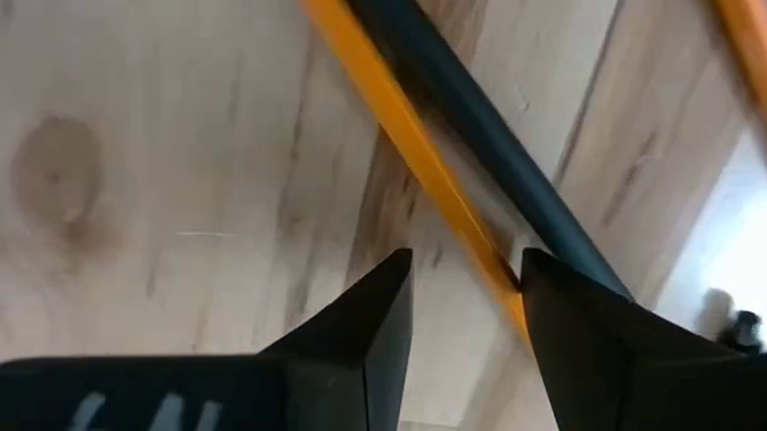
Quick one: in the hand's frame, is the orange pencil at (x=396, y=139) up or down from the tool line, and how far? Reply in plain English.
Looks like 3.3 centimeters up.

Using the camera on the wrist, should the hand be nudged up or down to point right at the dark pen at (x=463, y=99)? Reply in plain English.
Looks like up.

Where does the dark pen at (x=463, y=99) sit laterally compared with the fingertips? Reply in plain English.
About 0.3 centimeters to the left.

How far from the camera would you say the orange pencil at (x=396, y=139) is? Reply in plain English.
Close to 9.6 centimeters.

